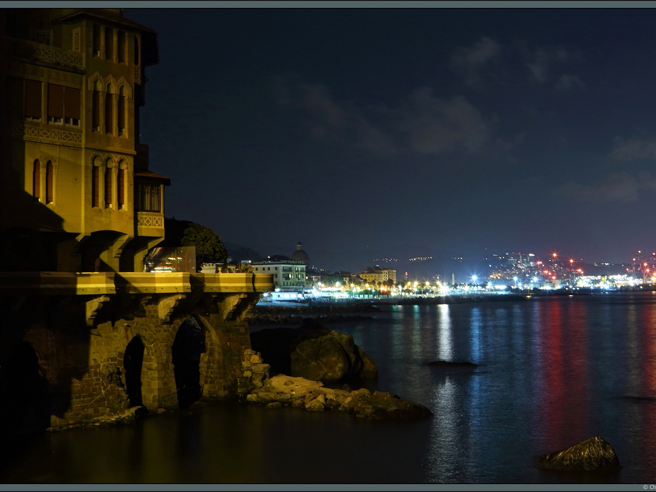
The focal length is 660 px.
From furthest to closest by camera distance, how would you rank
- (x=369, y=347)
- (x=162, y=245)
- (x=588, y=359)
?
(x=369, y=347) > (x=588, y=359) > (x=162, y=245)

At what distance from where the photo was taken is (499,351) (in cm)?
6647

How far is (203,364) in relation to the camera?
3262cm

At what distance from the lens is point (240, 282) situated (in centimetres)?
3046

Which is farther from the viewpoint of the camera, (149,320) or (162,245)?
(162,245)

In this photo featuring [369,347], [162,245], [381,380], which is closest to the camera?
[162,245]

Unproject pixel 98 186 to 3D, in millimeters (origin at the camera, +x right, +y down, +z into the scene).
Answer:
(-9519, -2450, 27433)

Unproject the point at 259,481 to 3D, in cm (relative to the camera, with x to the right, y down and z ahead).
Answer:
(-229, 788, 2213)

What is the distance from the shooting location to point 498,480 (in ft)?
75.5

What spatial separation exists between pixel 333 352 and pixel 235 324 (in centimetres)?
1056

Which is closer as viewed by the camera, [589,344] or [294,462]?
[294,462]

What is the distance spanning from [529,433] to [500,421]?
2.63 m

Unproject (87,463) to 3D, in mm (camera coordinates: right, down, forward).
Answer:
(-8184, 7422, 22576)

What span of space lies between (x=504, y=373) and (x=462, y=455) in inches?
1037

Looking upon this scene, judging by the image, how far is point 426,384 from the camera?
44284mm

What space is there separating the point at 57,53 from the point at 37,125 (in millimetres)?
3020

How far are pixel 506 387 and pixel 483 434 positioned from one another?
48.5 feet

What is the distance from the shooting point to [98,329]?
26.9 metres

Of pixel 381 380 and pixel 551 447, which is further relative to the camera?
pixel 381 380

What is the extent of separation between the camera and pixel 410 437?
27.7 metres

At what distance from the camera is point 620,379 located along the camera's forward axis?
157 feet

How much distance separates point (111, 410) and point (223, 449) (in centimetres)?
513

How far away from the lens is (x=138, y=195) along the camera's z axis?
29815 millimetres
